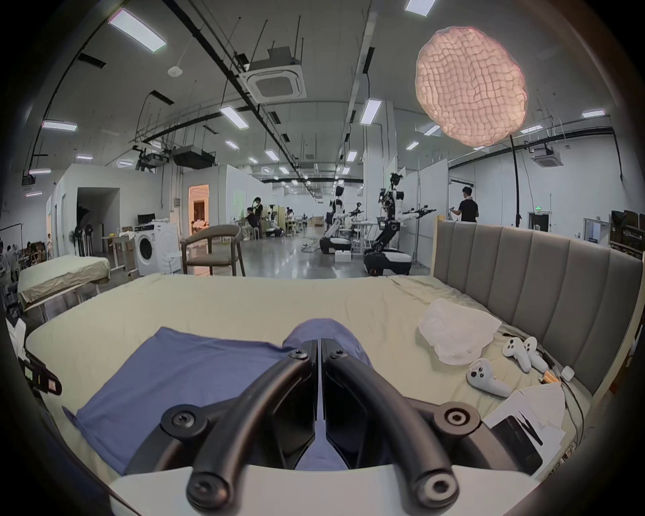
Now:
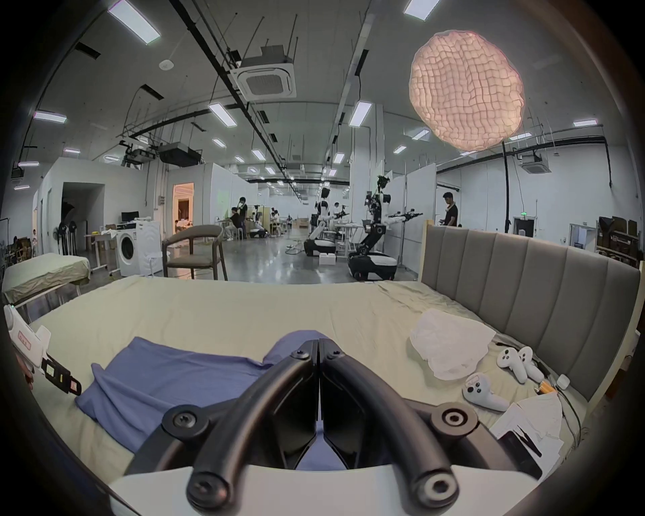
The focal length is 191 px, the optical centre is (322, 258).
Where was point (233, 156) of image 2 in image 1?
[247, 157]
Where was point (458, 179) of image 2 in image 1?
[472, 174]
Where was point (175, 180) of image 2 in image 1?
[190, 182]
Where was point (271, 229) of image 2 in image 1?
[286, 228]
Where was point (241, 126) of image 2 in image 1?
[253, 127]
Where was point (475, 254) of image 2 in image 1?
[483, 247]
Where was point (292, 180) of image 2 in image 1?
[306, 179]
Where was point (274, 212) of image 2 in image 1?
[289, 211]
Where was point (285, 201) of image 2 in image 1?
[300, 200]
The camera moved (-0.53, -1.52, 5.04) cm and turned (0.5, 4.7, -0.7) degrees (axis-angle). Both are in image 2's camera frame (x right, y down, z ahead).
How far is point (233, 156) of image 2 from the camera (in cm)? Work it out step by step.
Same point in image 1: (247, 157)
Lens distortion: too large to triangulate
Estimated depth ≈ 688.6 cm
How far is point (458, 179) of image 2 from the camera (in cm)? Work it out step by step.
Same point in image 1: (472, 174)
Lens distortion: too large to triangulate
Estimated depth ≈ 670.8 cm
